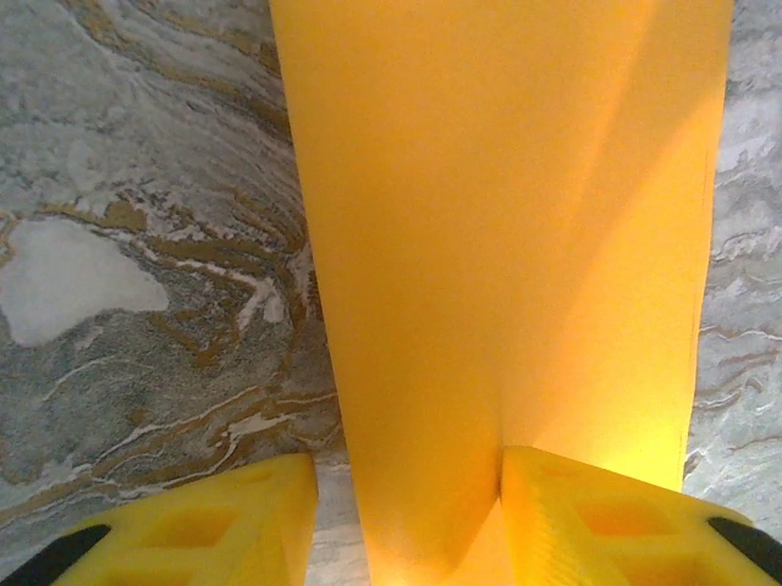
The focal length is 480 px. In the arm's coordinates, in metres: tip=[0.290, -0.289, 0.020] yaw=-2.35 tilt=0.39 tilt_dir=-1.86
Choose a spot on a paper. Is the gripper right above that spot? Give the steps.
Paper: pixel (488, 183)
Spot straight below the gripper: (399, 467)
Offset right in the picture ~ 0.017 m
Offset up in the picture ~ 0.055 m
Picture right, in the arm's axes = (cos(yaw), sin(yaw)) = (cos(-2.35), sin(-2.35)) = (-0.703, -0.711)
Picture up, in the arm's axes = (-sin(yaw), cos(yaw)) = (0.711, -0.703)
Move = offset right * picture right + offset up * picture up = 0.017 * (-0.703, -0.711) + 0.055 * (0.711, -0.703) = (0.027, -0.051) m
Target = tip + move = (0.290, -0.289) + (0.027, -0.051) = (0.317, -0.340) m
Distance to move = sqrt(0.027**2 + (-0.051)**2) = 0.058 m
Lined up (within 0.02 m)? 0.058 >= 0.02, so no
